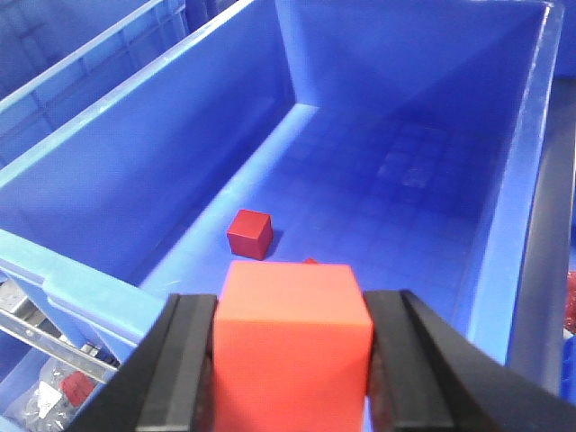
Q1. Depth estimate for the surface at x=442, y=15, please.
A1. 0.505 m

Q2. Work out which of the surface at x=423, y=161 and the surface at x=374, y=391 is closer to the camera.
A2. the surface at x=374, y=391

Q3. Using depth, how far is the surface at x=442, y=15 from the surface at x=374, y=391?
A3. 0.508 m

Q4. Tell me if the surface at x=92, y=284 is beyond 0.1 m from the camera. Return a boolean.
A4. true

